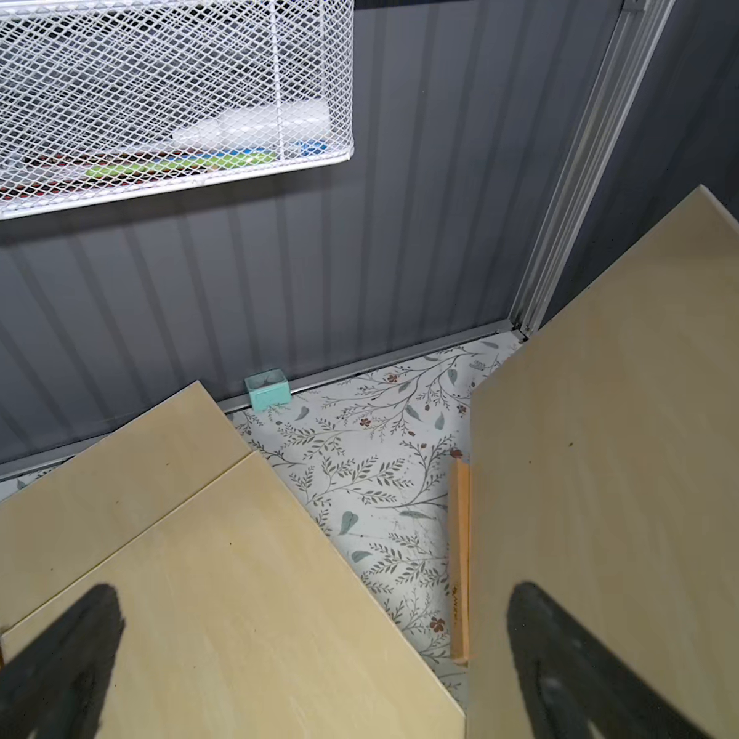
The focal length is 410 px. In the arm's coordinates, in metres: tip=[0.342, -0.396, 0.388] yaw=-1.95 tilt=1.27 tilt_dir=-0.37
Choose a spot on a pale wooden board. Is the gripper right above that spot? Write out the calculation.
Pale wooden board: pixel (687, 440)
Where the gripper would land: below the image
Gap right in the image: about 0.232 m
Gap up in the image: about 0.123 m
Image right, in the arm's axes = (cos(yaw), sin(yaw)) = (cos(-1.95), sin(-1.95)) = (-0.370, -0.929)
Image up, in the arm's axes = (-sin(yaw), cos(yaw)) = (0.929, -0.370)
Move = gap right * image right + gap up * image up = 0.232 * (-0.370, -0.929) + 0.123 * (0.929, -0.370) = (0.028, -0.261) m
New position = tip + move = (0.342, -0.396) + (0.028, -0.261) = (0.370, -0.657) m
Length of the move = sqrt(0.028^2 + (-0.261)^2) = 0.262 m
Lined up (within 0.02 m)? 0.262 >= 0.02, so no
